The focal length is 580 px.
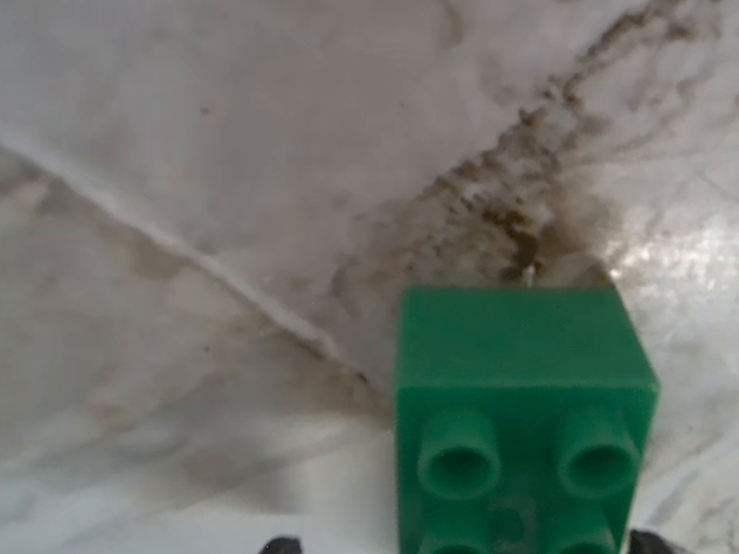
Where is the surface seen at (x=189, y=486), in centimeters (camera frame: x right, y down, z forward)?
(-2.9, 3.3, 10.9)

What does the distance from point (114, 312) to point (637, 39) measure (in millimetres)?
79

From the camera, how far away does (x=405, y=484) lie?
7.4cm

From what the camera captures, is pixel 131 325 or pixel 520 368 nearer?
pixel 520 368

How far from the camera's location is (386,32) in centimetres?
6.6

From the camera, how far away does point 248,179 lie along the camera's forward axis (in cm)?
7.8

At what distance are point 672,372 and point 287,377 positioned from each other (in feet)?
0.199

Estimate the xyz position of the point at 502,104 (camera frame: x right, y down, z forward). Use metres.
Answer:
(0.017, -0.020, 0.069)

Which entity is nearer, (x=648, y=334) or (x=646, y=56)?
(x=646, y=56)

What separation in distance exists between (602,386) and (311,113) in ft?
0.152

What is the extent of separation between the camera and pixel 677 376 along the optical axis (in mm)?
87

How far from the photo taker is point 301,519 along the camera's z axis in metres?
0.112

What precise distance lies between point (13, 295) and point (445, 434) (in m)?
0.064

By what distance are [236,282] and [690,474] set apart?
0.272ft

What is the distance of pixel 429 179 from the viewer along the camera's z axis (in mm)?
75

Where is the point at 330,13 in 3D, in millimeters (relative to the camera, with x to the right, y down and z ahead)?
(-4, -28, 66)

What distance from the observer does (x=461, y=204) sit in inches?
3.00

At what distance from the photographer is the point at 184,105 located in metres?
0.074

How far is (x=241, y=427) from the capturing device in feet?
0.332

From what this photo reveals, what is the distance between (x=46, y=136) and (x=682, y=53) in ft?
0.255

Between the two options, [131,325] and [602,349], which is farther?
[131,325]
